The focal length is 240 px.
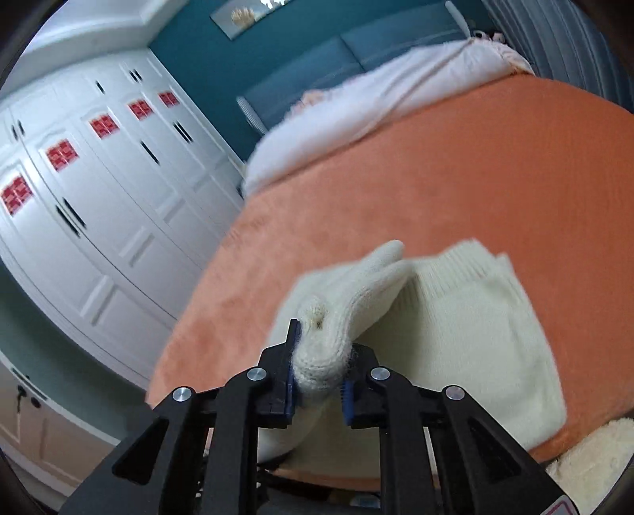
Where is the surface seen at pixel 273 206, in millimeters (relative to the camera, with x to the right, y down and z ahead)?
(-171, -224, 888)

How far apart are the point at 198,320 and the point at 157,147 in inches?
57.15

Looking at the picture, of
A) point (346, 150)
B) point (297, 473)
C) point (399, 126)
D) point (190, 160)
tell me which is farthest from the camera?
point (190, 160)

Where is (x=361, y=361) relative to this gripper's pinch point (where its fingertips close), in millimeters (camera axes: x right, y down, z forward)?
(16, 0, -39)

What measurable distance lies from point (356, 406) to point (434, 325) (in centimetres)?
19.0

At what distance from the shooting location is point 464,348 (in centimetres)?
19.3

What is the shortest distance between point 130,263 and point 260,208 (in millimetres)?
786

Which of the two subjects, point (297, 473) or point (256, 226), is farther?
point (256, 226)

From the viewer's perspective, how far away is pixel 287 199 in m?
0.855

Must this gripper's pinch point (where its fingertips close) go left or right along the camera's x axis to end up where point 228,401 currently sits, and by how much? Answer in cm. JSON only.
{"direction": "left", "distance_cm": 2.9}

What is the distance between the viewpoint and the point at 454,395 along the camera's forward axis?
0.209ft

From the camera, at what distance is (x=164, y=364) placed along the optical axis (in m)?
0.538

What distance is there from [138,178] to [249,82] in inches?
45.13

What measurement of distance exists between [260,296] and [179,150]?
164.4 centimetres

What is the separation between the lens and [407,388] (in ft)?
0.231

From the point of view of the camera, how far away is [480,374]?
0.547 ft

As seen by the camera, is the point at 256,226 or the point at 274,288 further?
the point at 256,226

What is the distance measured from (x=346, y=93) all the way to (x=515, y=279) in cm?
125.6

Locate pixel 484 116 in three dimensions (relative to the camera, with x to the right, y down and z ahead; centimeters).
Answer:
(51.7, -46.9, 52.4)

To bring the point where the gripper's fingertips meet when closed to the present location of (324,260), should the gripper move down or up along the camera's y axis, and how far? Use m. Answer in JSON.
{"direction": "up", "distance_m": 0.049}

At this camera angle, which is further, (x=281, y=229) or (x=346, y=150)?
(x=346, y=150)

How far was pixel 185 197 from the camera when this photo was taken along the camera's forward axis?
4.830 ft

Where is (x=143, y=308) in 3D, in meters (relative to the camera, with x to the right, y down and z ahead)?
(-0.907, 0.212, 1.021)

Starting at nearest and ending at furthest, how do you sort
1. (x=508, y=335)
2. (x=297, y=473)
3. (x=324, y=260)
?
(x=508, y=335) → (x=297, y=473) → (x=324, y=260)

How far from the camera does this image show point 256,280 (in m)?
0.564

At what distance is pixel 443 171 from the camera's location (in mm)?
450

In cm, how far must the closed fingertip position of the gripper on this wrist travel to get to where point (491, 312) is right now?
18.3
